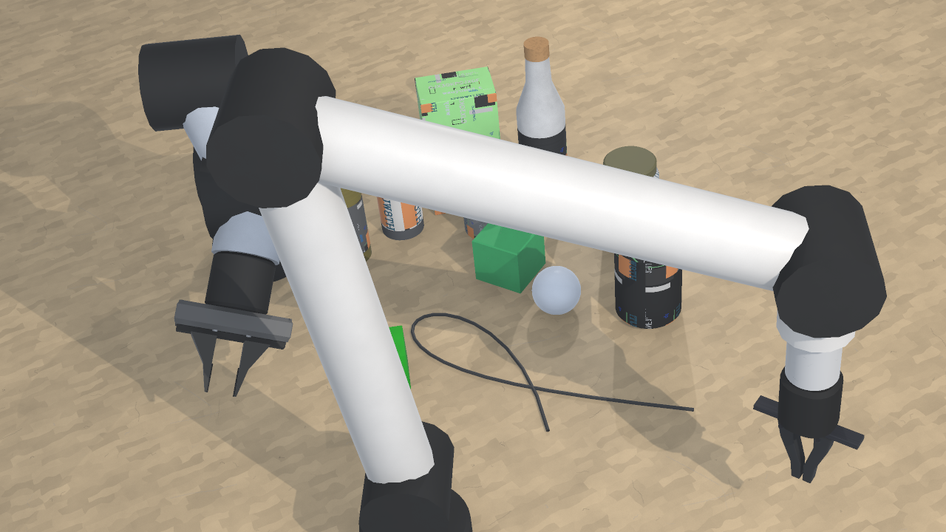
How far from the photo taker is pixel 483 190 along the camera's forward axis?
966mm

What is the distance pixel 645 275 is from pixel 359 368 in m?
0.453

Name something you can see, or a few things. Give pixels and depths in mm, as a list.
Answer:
- ball [556, 290]: 1488 mm

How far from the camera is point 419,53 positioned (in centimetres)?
200.2

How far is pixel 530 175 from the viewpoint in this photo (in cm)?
97.0

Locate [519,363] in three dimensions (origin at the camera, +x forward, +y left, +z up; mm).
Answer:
(1465, -52, -109)

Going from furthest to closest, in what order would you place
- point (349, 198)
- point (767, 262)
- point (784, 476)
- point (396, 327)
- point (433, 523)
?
1. point (349, 198)
2. point (396, 327)
3. point (784, 476)
4. point (433, 523)
5. point (767, 262)

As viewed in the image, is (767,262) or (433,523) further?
(433,523)

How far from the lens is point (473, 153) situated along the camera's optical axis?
96.6cm

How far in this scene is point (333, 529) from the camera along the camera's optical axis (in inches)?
51.71

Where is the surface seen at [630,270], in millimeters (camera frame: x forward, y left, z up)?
(1440, -174, -4)

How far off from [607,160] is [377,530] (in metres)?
0.555

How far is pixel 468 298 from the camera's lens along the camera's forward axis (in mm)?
1563

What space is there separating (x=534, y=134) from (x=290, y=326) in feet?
1.417

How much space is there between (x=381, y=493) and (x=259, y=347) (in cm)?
23.6

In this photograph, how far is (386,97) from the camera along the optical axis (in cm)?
191.6

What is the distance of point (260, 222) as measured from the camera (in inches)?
52.39

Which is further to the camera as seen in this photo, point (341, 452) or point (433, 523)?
point (341, 452)
